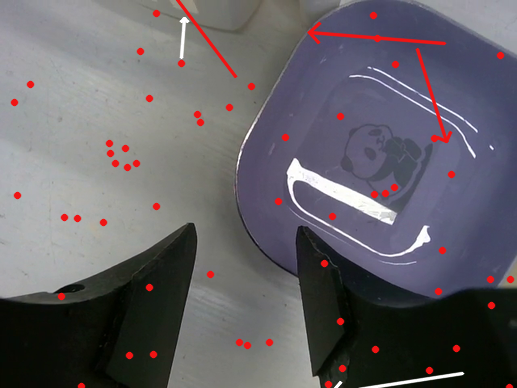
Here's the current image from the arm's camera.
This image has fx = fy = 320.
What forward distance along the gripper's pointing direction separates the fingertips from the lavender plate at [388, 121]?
7.1 centimeters
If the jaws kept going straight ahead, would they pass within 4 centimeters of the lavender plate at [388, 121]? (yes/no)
no
